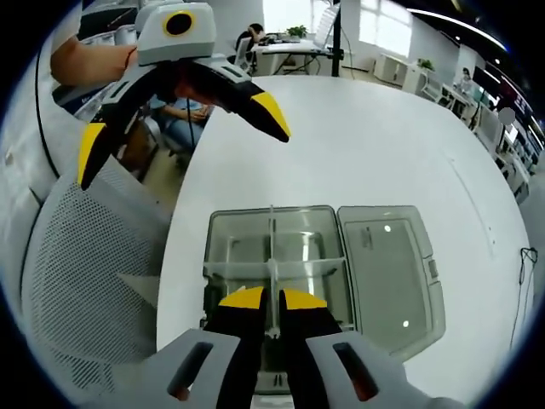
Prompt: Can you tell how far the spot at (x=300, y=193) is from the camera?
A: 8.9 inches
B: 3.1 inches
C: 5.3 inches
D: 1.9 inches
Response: A

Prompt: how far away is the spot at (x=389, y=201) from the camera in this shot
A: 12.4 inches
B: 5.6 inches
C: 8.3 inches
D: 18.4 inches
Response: C

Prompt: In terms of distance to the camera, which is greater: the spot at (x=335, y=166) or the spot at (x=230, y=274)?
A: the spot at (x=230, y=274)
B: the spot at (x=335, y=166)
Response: B

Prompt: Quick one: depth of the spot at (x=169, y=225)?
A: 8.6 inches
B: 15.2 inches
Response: A

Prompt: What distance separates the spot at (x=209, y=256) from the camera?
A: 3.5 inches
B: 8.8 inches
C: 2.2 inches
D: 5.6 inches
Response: D

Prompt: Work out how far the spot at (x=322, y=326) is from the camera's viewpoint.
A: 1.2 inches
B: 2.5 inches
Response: B

